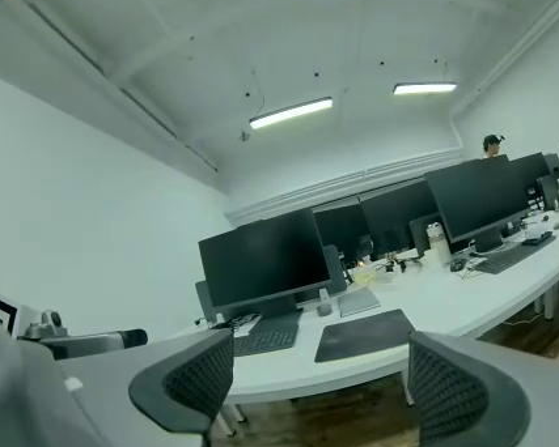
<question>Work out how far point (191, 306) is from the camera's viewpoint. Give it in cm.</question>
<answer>223.4 centimeters</answer>
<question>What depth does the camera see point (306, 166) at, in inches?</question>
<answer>153.1 inches</answer>
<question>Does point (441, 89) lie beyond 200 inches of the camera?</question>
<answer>No</answer>
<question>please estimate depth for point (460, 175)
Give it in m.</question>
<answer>0.634 meters</answer>
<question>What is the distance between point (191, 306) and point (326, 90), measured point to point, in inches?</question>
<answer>152.2 inches</answer>
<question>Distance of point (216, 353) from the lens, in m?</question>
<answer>0.067 meters</answer>
